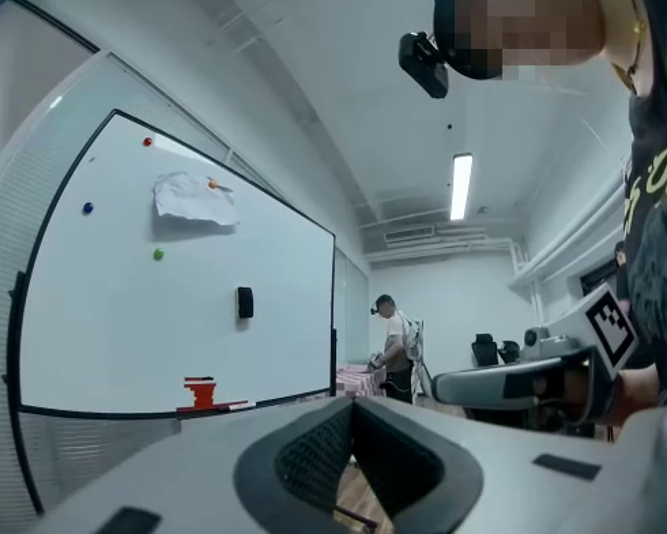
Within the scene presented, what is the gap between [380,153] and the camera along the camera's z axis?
2.833 metres

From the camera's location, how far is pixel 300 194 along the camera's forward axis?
2.277m

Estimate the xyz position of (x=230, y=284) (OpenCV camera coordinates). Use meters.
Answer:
(-0.353, 0.052, 0.668)

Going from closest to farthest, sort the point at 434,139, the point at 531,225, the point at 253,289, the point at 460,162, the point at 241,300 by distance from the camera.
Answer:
the point at 241,300 → the point at 253,289 → the point at 460,162 → the point at 434,139 → the point at 531,225

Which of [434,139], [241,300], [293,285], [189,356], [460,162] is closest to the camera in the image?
[189,356]

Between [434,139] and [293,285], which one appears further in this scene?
[434,139]

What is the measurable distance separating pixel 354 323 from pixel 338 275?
0.911 m

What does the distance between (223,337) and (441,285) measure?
437.7 centimetres

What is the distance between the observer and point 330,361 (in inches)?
37.42

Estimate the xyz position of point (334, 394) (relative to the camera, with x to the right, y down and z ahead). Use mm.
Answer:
(-4, 635, 901)

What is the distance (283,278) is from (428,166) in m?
3.157

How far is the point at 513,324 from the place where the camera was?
317.6 centimetres

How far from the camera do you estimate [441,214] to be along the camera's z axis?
12.821ft

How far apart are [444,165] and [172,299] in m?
3.648

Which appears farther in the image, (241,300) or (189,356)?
(241,300)

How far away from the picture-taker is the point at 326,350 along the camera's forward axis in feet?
3.112

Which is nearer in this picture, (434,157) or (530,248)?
(434,157)

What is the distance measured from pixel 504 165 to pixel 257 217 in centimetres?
375.0

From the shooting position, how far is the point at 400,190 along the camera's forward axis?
348.6cm

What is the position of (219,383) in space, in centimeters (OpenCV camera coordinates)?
(-36.1, 34.9, 53.1)

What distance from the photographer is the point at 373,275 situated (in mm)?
4692

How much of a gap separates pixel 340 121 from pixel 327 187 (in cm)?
91.9

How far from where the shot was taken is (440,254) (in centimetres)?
419.6
